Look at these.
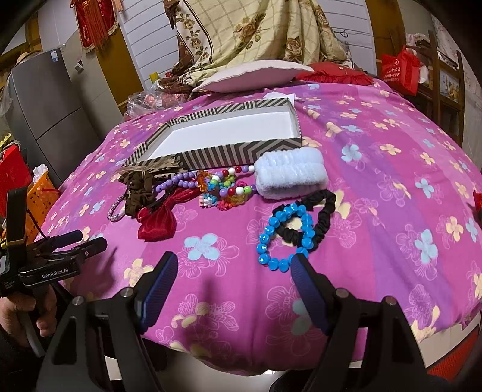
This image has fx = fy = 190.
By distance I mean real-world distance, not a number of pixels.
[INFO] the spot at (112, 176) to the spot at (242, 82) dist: 20.8 inches.
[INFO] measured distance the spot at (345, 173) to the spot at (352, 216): 3.1 inches.
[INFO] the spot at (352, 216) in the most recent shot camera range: 6.2 inches.
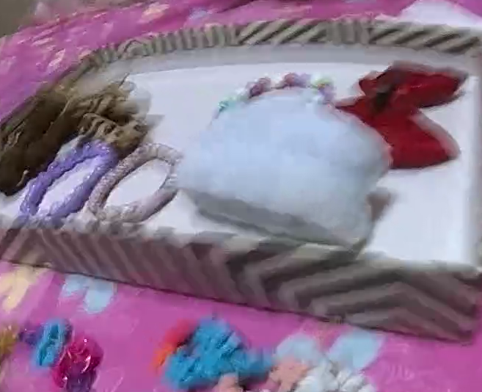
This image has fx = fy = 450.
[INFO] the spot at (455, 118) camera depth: 9.3 inches.
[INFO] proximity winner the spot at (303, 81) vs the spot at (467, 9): The spot at (303, 81).
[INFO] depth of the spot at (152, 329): 6.5 inches.
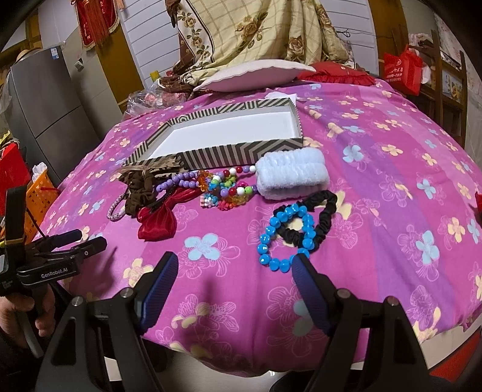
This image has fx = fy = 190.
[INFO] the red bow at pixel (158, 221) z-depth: 8.3 inches.
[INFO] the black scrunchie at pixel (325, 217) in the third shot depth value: 6.4 inches.
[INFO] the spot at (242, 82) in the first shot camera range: 21.9 inches.
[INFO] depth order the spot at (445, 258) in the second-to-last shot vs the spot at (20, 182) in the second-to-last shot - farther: The spot at (20, 182) in the second-to-last shot.
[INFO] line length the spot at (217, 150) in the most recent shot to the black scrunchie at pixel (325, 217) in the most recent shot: 6.8 inches.
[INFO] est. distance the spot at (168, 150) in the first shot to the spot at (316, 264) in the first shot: 14.8 inches.
